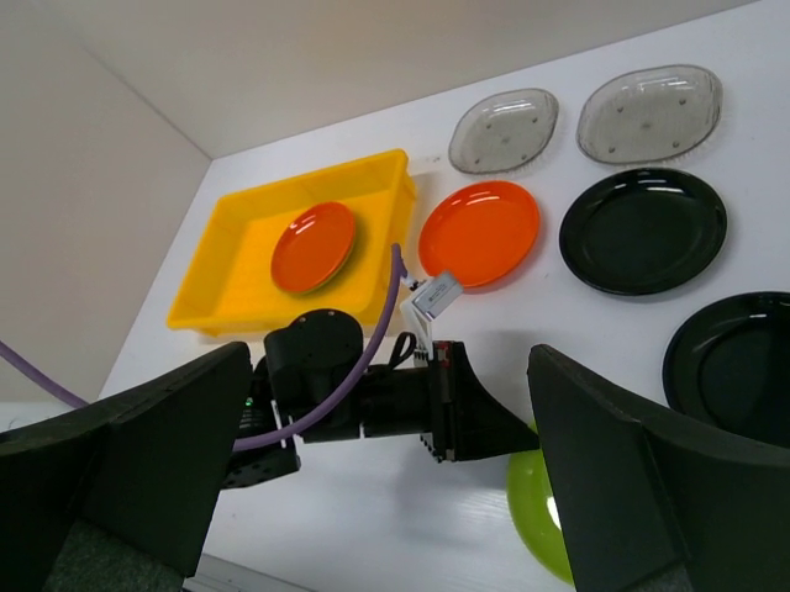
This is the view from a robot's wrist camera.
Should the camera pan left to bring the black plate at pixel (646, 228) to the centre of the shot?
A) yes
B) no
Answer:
B
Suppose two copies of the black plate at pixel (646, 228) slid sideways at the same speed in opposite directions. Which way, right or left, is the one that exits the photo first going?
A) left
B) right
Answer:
B
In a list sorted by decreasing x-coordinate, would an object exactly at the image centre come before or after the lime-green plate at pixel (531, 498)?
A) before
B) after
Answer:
B
